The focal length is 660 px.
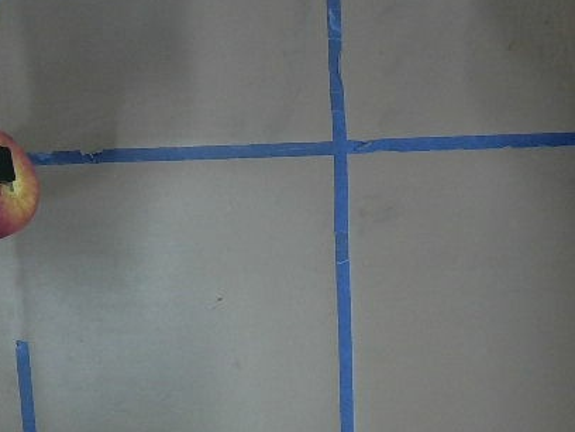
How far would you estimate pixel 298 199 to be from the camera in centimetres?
48.3

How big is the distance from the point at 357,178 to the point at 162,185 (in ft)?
0.468

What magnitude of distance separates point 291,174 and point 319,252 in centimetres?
6.1

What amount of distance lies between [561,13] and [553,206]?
13.6 centimetres

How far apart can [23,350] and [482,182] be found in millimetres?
368

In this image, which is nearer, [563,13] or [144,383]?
[563,13]

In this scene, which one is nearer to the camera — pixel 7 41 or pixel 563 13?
pixel 563 13

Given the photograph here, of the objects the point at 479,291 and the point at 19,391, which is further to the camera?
the point at 19,391

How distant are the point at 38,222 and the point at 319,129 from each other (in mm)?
219

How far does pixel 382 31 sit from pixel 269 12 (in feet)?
0.266

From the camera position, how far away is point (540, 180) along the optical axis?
0.468m

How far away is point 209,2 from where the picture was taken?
47.9 cm

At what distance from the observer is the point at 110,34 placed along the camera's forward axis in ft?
1.597

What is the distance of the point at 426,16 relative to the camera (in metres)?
0.467

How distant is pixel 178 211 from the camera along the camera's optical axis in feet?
1.611

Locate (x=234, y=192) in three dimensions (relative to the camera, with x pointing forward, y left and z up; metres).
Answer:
(0.487, 0.039, 0.017)

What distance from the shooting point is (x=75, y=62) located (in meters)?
0.490

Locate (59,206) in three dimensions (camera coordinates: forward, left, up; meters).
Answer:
(0.498, 0.168, 0.006)

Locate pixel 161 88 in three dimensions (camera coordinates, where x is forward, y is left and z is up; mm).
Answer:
(486, 90, 92)

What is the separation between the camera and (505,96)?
1.530ft

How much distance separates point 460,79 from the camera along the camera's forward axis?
46.8 cm
